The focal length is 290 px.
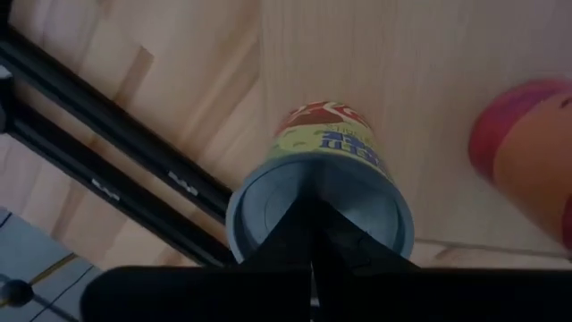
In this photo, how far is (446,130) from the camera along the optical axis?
0.162 metres

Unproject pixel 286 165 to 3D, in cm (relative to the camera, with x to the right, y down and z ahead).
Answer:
(-0.1, 0.0, 10.5)

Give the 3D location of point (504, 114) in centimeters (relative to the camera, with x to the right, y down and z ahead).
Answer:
(10.6, -2.4, 14.0)

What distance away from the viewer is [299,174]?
104mm

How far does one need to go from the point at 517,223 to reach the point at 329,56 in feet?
0.502

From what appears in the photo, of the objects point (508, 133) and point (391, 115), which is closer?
point (508, 133)

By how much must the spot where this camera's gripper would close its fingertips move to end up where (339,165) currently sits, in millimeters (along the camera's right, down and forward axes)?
(8, -18, -9)

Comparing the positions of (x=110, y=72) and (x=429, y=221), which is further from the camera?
(x=110, y=72)

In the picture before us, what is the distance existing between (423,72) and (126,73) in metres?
0.212

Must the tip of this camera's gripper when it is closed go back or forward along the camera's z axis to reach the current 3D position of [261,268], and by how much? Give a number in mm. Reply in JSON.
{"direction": "back", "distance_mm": 74}

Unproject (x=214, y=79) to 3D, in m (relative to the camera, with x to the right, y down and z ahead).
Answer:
(-0.055, -0.063, 0.216)

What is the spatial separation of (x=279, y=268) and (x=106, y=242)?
1.081ft

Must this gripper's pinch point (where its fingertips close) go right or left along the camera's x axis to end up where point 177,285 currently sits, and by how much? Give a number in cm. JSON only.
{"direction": "left", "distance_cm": 2.3}

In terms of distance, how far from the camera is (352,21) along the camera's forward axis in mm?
148

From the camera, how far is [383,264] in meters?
0.061

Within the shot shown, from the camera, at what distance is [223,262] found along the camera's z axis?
264 millimetres

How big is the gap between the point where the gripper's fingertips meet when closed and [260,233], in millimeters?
23

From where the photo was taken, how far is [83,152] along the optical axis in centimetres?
24.8

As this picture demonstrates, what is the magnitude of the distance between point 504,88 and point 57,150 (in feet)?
1.061

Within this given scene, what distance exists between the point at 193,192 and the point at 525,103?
21.9 cm

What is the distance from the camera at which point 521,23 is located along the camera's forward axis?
0.137 meters

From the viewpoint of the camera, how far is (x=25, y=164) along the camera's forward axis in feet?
0.889

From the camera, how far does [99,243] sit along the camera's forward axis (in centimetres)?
30.1

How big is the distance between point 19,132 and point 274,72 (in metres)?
0.229

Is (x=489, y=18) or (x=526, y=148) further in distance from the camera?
(x=489, y=18)

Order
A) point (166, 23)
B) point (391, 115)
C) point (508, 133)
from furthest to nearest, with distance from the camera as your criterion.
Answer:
point (166, 23) → point (391, 115) → point (508, 133)

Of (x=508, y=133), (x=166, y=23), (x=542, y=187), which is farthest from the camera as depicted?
(x=166, y=23)
